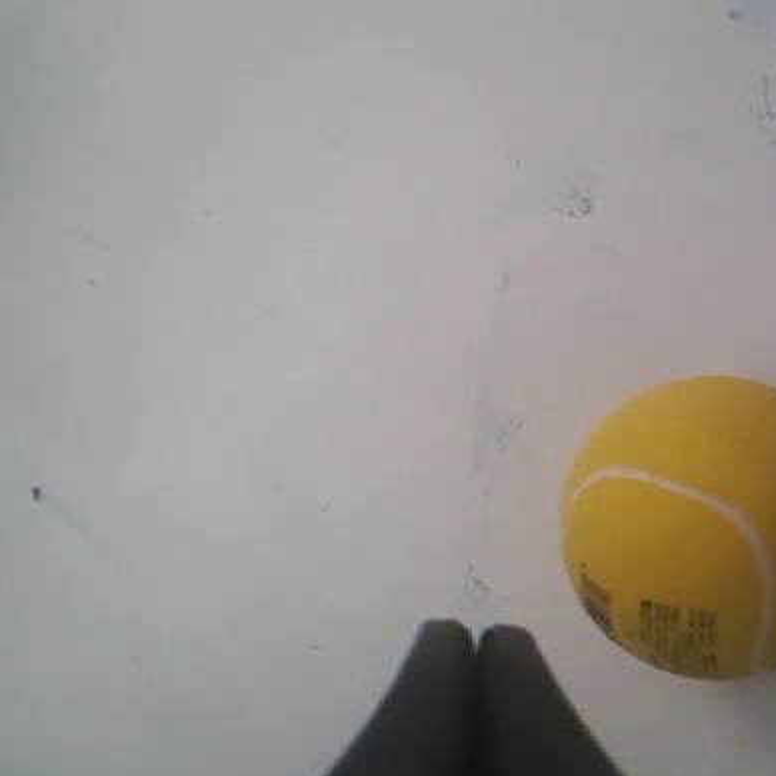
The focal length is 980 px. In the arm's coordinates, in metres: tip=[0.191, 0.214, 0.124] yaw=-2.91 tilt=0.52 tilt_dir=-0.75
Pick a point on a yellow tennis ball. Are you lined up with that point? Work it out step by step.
Yellow tennis ball: pixel (721, 521)
Spot straight below the gripper: (583, 630)
Gap right in the picture ≈ 0.027 m
Gap up in the picture ≈ 0.022 m
Picture right, in the arm's axes = (cos(yaw), sin(yaw)) = (cos(-2.91), sin(-2.91)) = (-0.973, -0.230)
Picture up, in the arm's axes = (-sin(yaw), cos(yaw)) = (0.230, -0.973)
Move = gap right × picture right + gap up × picture up = 0.027 × (-0.973, -0.230) + 0.022 × (0.230, -0.973) = (-0.021, -0.028) m
Goal = tip + move = (0.191, 0.214) + (-0.021, -0.028) = (0.170, 0.186) m
Length of the move = √((-0.021)² + (-0.028)²) = 0.035 m
Lined up (within 0.02 m)? 0.035 ≥ 0.02, so no
